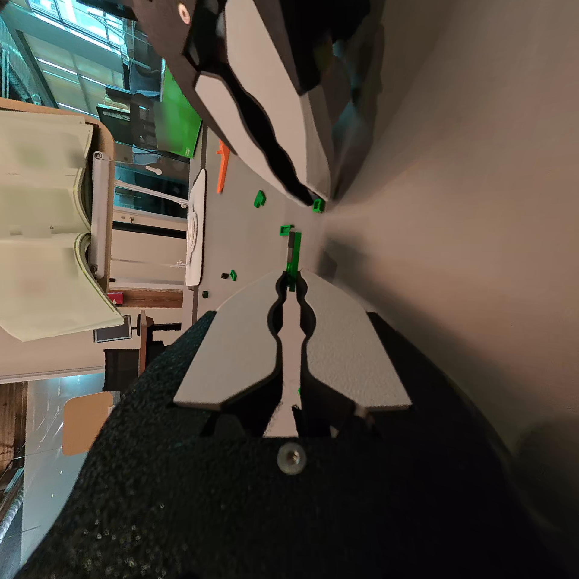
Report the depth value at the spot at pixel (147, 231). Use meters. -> About 1.456 metres from the camera.
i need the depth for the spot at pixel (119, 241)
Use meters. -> Estimated at 3.314 metres.
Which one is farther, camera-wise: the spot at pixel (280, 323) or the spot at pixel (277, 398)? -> The spot at pixel (280, 323), I'd say.
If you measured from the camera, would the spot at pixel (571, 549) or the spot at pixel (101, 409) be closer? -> The nearer one is the spot at pixel (571, 549).
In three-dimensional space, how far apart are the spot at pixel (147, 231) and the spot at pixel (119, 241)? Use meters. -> It's about 2.387 metres.
